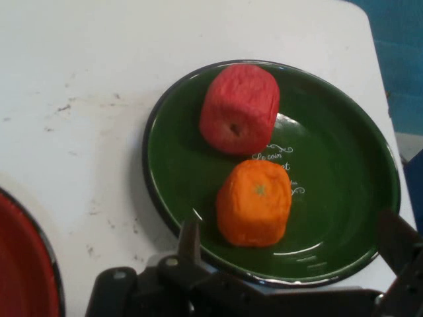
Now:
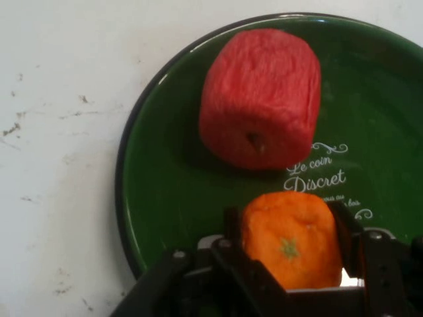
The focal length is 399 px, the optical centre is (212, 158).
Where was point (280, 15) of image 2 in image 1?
[255, 61]
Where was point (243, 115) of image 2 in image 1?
[232, 110]
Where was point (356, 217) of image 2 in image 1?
[294, 191]
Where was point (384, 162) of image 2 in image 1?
[315, 162]
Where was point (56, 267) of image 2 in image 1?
[92, 198]
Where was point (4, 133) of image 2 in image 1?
[59, 109]
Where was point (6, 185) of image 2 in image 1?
[59, 143]
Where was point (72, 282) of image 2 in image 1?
[103, 208]
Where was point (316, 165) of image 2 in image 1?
[271, 157]
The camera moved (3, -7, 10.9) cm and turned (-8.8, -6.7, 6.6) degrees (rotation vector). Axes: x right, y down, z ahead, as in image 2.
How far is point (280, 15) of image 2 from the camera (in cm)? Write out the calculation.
Match in image 1: (255, 61)
Lens distortion: small
Corrected for the turn = (255, 61) rotated by (8.8, 6.7, -6.6) degrees = (291, -17)
Parallax in y = -17 - 15 = -32 px
Pixels from centre = -17 - 158 = -175 px
Depth = (focal length · move down - pixels from centre · move ahead) / parallax = (399 · (-7) - (-175) · 10.9) / (-32) = (-2793 - (-1907.5)) / (-32) = -885.5 / (-32) = 27.7 cm
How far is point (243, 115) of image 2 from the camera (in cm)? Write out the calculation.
Match in image 1: (232, 110)
Lens distortion: small
Corrected for the turn = (232, 110) rotated by (8.8, 6.7, -6.6) degrees = (271, 40)
Parallax in y = 40 - 115 = -75 px
Pixels from centre = 40 - 158 = -118 px
Depth = (focal length · move down - pixels from centre · move ahead) / parallax = (399 · (-7) - (-118) · 10.9) / (-75) = (-2793 - (-1286.2)) / (-75) = -1506.8 / (-75) = 20.1 cm
